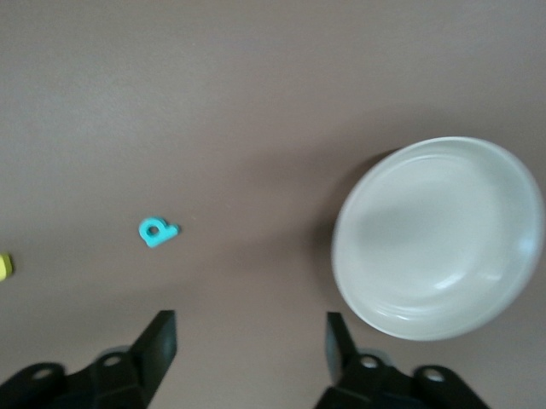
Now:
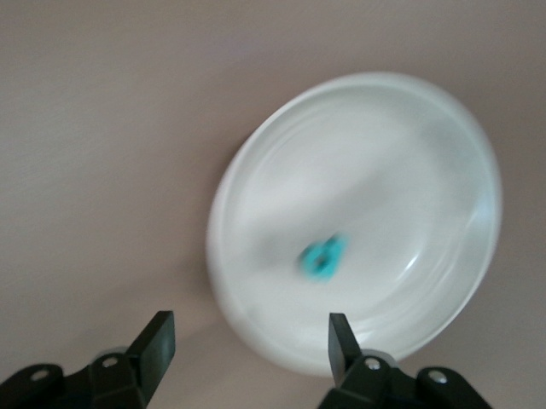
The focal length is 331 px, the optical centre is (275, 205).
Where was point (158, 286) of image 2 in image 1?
[276, 245]
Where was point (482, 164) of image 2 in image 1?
[531, 211]
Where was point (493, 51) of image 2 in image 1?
out of view
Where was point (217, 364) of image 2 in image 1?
[299, 311]
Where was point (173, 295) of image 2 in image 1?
[285, 254]
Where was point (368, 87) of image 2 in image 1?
[462, 140]
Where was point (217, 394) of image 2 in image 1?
[293, 334]
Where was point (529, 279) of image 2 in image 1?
out of view
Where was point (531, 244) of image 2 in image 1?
out of view
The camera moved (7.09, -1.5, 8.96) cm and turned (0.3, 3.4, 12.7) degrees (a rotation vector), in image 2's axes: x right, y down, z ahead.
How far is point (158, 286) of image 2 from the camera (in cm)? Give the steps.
In image 1: (276, 245)
Lens distortion: small
Without the rotation = (276, 245) rotated by (-0.3, -3.4, -12.7) degrees = (265, 248)
Shift in x = 265 - 158 = 107 px
Pixels from centre = 265 - 275 = -10 px
Depth = (focal length * move right - pixels from centre * move ahead) / shift = (331 * 7.09 - (-10) * 8.96) / 107 = (2346.79 - (-89.6)) / 107 = 2436.39 / 107 = 22.8 cm
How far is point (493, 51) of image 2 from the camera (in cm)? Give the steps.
In image 1: out of view, so can't triangulate
Depth ≈ 23.1 cm
